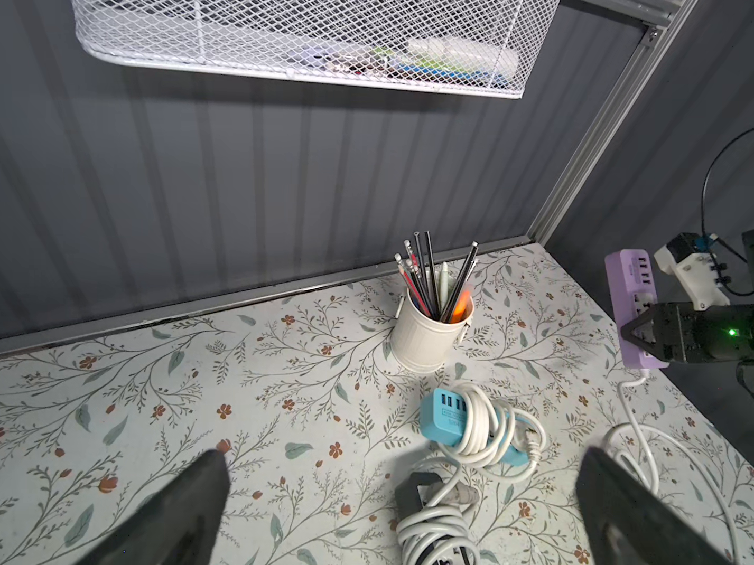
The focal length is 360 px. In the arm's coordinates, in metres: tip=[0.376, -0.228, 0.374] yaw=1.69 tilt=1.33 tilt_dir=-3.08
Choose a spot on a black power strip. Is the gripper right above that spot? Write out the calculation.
Black power strip: at (435, 530)
Going straight down, the gripper lands: below the image
Error right in the image ≈ 0.100 m
Error up in the image ≈ 0.062 m
Image right, in the arm's axes = (cos(yaw), sin(yaw)) = (cos(1.69), sin(1.69)) = (-0.119, 0.993)
Image up, in the arm's axes = (-sin(yaw), cos(yaw)) = (-0.993, -0.119)
Move = error right × image right + error up × image up = 0.100 × (-0.119, 0.993) + 0.062 × (-0.993, -0.119) = (-0.073, 0.092) m
Goal = tip + move = (0.376, -0.228) + (-0.073, 0.092) = (0.303, -0.136) m
Length of the move = √((-0.073)² + 0.092²) = 0.117 m
Lined up (within 0.02 m)? 0.117 ≥ 0.02, so no
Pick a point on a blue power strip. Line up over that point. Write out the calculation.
Blue power strip: at (448, 415)
Going straight down, the gripper lands: below the image
Error right in the image ≈ 0.126 m
Error up in the image ≈ 0.173 m
Image right, in the arm's axes = (cos(yaw), sin(yaw)) = (cos(1.69), sin(1.69)) = (-0.119, 0.993)
Image up, in the arm's axes = (-sin(yaw), cos(yaw)) = (-0.993, -0.119)
Move = error right × image right + error up × image up = 0.126 × (-0.119, 0.993) + 0.173 × (-0.993, -0.119) = (-0.187, 0.105) m
Goal = tip + move = (0.376, -0.228) + (-0.187, 0.105) = (0.189, -0.123) m
Length of the move = √((-0.187)² + 0.105²) = 0.214 m
Already lined up (within 0.02 m)? 0.214 ≥ 0.02, so no
